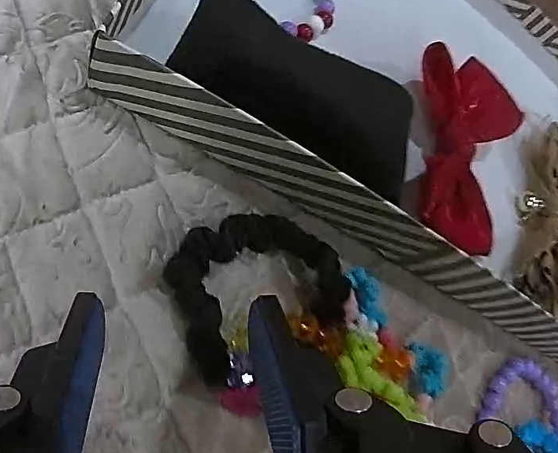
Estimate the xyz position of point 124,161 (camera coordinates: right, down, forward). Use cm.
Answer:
(-5.6, -2.4, 17.0)

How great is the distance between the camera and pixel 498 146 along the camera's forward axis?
0.899 ft

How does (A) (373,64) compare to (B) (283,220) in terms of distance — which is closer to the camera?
(B) (283,220)

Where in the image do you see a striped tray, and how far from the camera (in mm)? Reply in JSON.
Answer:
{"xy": [250, 134], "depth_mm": 161}

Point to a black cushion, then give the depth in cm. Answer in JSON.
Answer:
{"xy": [297, 94], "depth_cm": 17.4}

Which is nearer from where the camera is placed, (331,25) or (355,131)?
(355,131)

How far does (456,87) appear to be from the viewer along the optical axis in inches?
8.70

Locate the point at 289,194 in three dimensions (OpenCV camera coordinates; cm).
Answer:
(0.4, -1.2, 19.0)

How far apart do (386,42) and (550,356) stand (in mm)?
202

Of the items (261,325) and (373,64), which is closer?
(261,325)

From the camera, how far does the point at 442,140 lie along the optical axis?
0.226 meters

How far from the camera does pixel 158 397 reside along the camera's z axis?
0.150 meters

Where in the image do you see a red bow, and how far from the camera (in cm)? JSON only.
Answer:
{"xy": [455, 136], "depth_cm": 22.3}

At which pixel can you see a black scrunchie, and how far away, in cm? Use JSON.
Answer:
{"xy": [243, 254], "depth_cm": 18.0}

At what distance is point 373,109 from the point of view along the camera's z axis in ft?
0.629

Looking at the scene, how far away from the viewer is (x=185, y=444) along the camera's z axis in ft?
0.489

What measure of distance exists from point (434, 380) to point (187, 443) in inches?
4.21

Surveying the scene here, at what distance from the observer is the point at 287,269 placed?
0.613ft

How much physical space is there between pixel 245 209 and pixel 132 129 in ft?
0.173

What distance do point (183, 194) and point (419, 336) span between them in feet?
0.397

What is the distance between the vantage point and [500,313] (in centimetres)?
21.7
